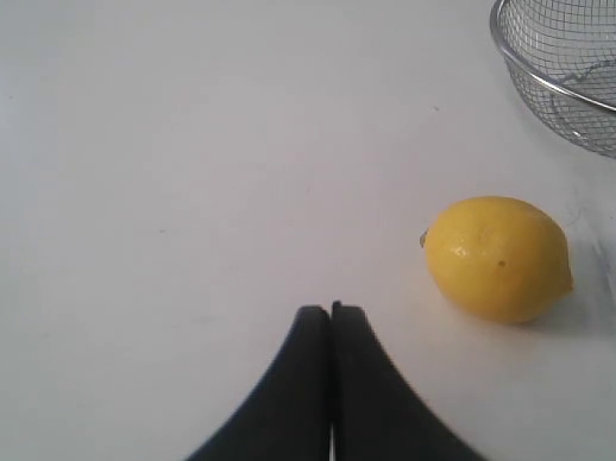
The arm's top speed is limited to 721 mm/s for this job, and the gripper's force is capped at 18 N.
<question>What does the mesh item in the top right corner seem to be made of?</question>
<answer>It seems to be made of metal wire.</answer>
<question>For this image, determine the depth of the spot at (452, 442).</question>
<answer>73 mm.</answer>
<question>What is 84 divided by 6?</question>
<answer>14</answer>
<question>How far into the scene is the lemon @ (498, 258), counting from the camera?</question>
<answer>235 mm.</answer>
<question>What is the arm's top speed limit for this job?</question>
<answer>721 mm/s</answer>
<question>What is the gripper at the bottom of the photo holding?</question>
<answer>Nothing</answer>
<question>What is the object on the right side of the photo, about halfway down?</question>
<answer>A yellow lemon</answer>
